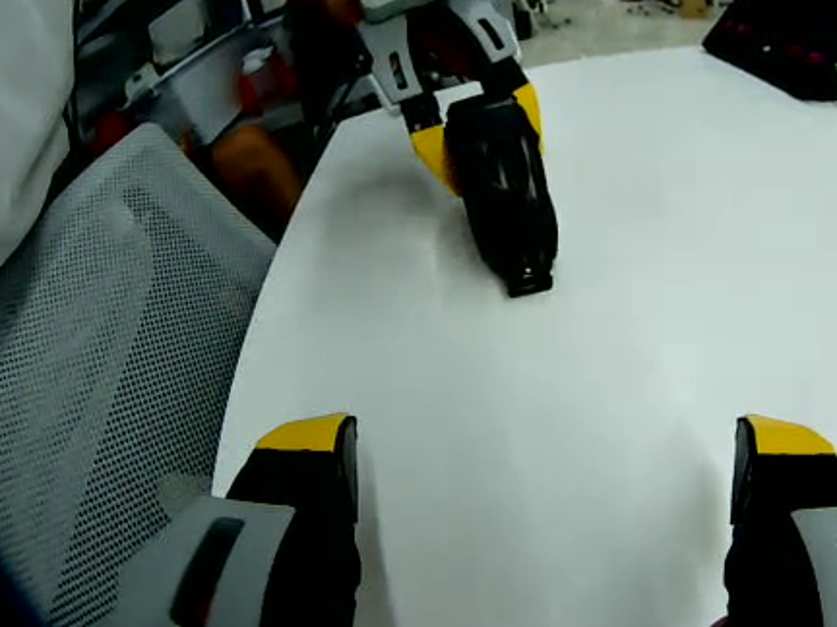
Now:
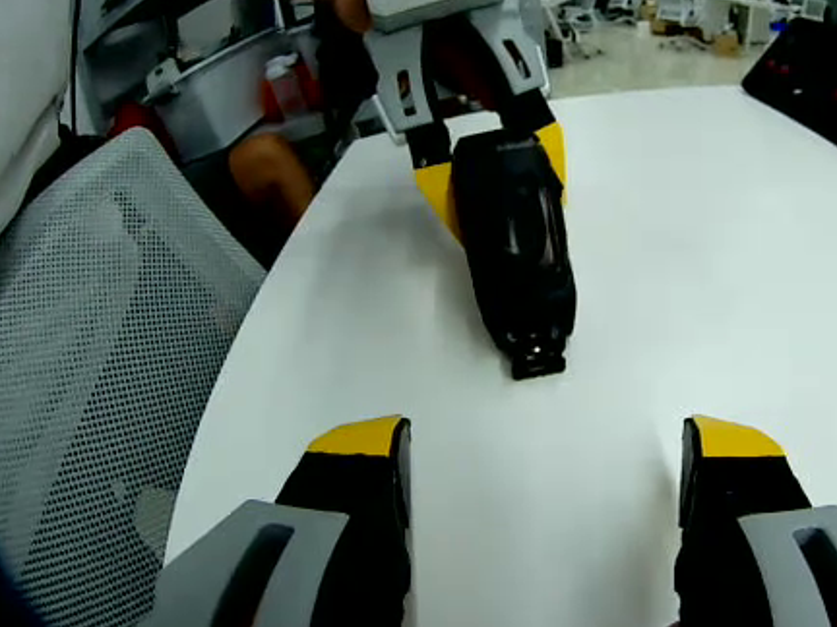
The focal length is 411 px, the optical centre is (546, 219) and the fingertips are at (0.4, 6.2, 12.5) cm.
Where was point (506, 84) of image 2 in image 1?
[484, 55]
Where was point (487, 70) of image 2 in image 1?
[466, 46]
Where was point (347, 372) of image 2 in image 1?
[364, 316]
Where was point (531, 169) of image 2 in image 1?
[512, 122]
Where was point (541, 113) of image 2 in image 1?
[516, 76]
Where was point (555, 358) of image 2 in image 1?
[544, 277]
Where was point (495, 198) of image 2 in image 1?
[483, 149]
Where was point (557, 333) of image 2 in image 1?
[543, 256]
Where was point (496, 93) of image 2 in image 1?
[476, 65]
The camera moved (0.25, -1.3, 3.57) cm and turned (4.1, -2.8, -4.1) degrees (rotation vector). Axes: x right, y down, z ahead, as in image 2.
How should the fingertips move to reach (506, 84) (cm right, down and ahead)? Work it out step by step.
In image 1: (484, 55)
Lens distortion: too large to triangulate
Estimated depth ~ 21.9 cm
Right of the camera ~ -2.2 cm
Down from the camera ~ -7.5 cm
Offset = (right, down, depth) - fingertips = (-2.2, -7.5, 21.9) - (0.4, 6.2, 12.5) = (-2.6, -13.7, 9.4) cm
Between the fingers? no
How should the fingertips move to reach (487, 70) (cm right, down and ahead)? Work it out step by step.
In image 1: (466, 46)
Lens distortion: too large to triangulate
Estimated depth ~ 22.8 cm
Right of the camera ~ -3.4 cm
Down from the camera ~ -8.7 cm
Offset = (right, down, depth) - fingertips = (-3.4, -8.7, 22.8) - (0.4, 6.2, 12.5) = (-3.8, -14.9, 10.3) cm
Between the fingers? no
